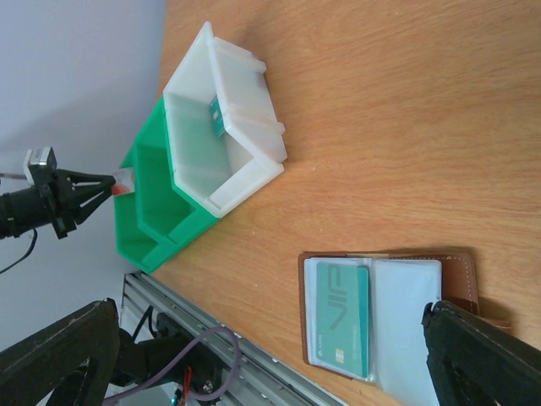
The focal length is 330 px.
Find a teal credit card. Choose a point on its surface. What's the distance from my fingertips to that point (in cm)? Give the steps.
Where the fingertips would meet: pixel (270, 318), depth: about 9.5 cm
Teal credit card: pixel (342, 283), depth: about 27.9 cm
Ahead = object depth - fingertip depth = 27.9 - 9.5 = 18.4 cm
Right of the fingertips: about 6.2 cm
Down from the fingertips: about 3.6 cm
Straight-line distance = sqrt(ahead^2 + right^2 + down^2) = sqrt(18.4^2 + 6.2^2 + 3.6^2) = 19.7 cm
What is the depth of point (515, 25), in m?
0.204
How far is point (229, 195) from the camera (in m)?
0.368
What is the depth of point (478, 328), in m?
0.072
